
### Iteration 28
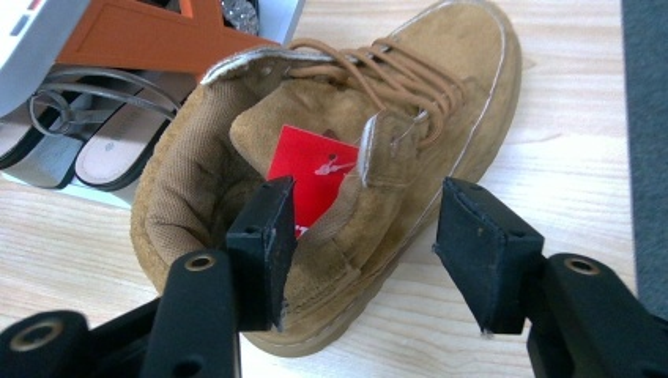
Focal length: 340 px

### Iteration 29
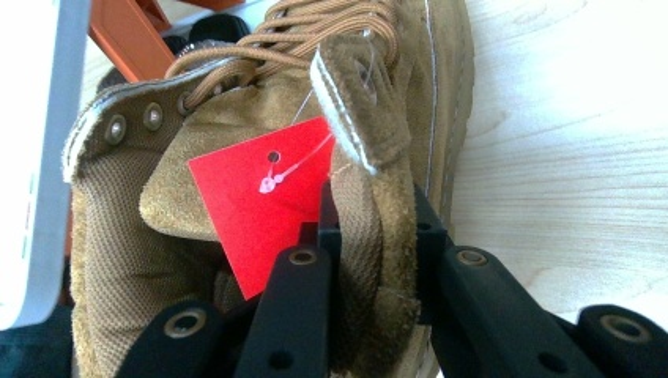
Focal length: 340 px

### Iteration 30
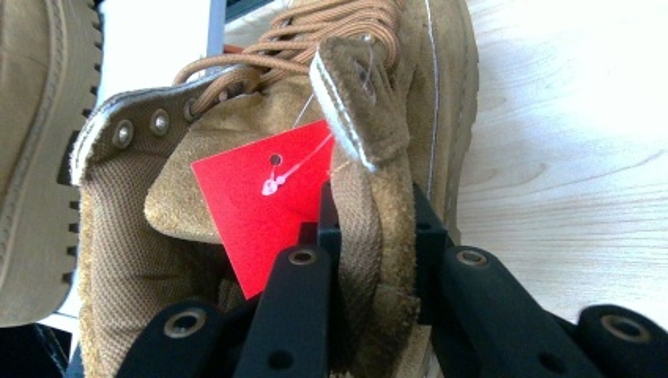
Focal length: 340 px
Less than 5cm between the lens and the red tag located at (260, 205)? nope
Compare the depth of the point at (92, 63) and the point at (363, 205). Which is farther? point at (92, 63)
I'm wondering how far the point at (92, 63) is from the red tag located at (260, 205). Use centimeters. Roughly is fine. 27
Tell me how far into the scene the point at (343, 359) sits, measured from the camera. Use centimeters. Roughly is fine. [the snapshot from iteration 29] 8
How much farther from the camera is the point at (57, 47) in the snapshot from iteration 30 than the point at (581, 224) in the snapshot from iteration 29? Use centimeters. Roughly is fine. 6
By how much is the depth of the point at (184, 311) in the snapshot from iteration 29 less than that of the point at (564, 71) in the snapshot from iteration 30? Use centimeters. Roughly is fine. 20
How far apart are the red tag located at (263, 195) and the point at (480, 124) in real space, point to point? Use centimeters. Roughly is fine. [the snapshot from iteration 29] 17
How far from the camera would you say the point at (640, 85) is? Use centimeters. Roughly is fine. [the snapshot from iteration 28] 84
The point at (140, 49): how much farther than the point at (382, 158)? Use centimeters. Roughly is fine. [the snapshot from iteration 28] 3
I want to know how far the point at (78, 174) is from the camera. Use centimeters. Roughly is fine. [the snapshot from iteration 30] 10
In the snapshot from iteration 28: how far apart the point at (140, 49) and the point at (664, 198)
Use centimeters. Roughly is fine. 98
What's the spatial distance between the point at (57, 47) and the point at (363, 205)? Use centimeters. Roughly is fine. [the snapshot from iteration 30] 30
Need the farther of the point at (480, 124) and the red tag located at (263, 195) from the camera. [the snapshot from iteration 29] point at (480, 124)
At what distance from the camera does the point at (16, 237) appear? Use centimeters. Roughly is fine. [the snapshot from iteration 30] 24
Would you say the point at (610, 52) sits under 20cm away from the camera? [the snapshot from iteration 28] nope
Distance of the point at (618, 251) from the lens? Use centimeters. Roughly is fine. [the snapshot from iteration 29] 19
